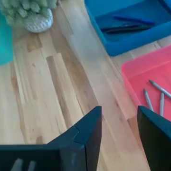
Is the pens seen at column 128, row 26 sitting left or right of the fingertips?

right

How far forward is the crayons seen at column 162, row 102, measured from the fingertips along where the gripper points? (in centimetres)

around 22.6 centimetres

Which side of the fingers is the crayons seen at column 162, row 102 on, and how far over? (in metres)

right: 0.118 metres

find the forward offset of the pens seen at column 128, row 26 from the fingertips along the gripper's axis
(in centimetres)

around 39.9 centimetres

